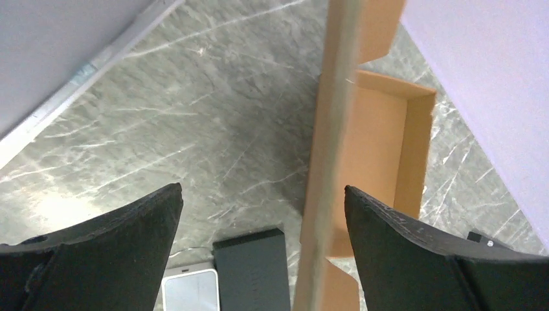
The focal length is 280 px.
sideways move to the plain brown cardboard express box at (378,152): 18.3cm right
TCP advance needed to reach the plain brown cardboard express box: 23.0cm
